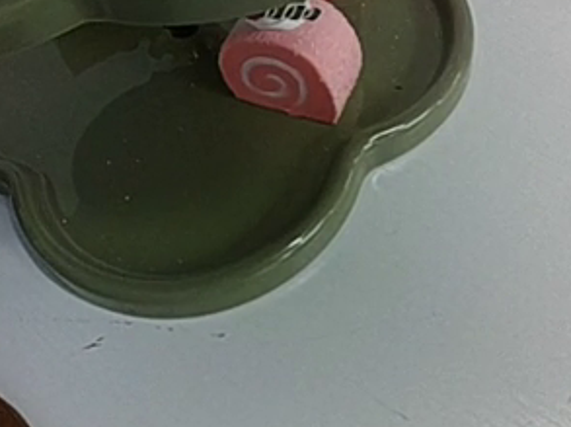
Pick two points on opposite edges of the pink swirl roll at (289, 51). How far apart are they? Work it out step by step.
Actual size ~ 6.1 cm
Edge pixels: (229, 33), (359, 73)
Apparent size = sqrt((359 - 229)**2 + (73 - 33)**2) = 136 px
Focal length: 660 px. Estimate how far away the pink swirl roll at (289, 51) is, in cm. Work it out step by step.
Depth = focal length * actual size / apparent size = 660 * 6.1 / 136 = 29.6 cm
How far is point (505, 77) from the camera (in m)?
0.311
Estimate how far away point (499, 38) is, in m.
0.325
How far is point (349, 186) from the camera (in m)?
0.277
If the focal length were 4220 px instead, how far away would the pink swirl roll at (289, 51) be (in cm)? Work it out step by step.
Depth = focal length * actual size / apparent size = 4220 * 6.1 / 136 = 189.3 cm
